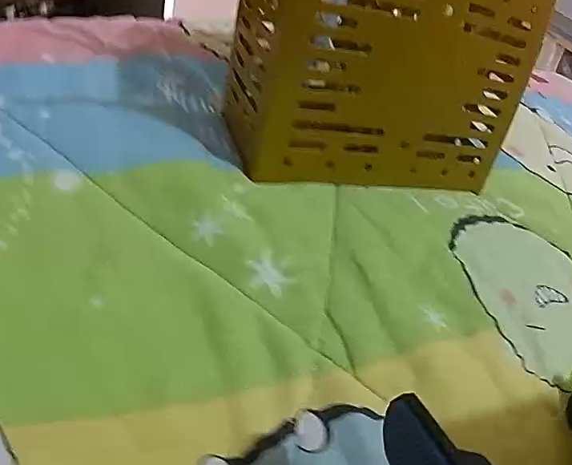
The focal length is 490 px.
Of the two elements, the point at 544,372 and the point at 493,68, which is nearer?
the point at 544,372

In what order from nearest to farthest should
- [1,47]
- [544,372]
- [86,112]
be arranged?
1. [544,372]
2. [86,112]
3. [1,47]

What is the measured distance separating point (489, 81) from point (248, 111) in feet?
0.422

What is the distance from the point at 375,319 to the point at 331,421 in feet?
0.157

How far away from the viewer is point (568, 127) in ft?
1.353

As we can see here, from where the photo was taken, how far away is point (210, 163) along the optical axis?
9.13 inches

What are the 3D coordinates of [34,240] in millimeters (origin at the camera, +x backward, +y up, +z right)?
(-172, -2, -95)

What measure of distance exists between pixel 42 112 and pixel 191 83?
0.093 meters

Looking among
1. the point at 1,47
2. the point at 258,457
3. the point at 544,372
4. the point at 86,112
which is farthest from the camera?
the point at 1,47

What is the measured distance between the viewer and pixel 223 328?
0.167m

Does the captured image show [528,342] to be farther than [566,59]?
No

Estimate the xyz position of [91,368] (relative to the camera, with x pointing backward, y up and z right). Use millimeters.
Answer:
(-142, -43, -60)

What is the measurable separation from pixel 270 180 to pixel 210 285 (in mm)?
78

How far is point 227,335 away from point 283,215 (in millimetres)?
70

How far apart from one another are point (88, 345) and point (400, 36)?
18.1 cm

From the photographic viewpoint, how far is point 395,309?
0.192 metres

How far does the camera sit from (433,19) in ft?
0.675

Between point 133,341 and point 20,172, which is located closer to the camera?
point 133,341

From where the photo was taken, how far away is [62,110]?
237mm

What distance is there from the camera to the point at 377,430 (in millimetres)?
152

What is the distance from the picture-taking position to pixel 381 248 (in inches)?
8.51

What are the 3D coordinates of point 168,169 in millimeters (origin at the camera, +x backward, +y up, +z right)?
(-221, 29, -53)

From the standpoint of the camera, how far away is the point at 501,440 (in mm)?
160
